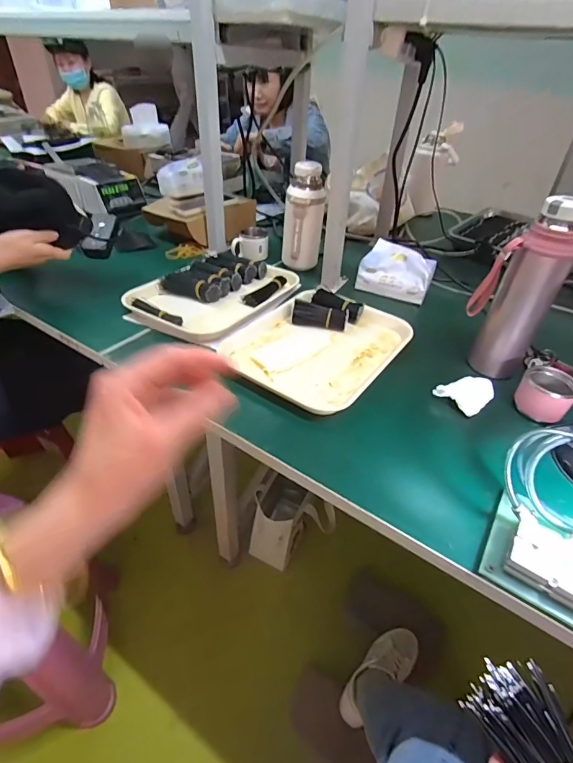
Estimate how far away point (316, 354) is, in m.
0.65
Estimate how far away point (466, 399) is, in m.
0.57
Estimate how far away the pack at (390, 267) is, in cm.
82.1
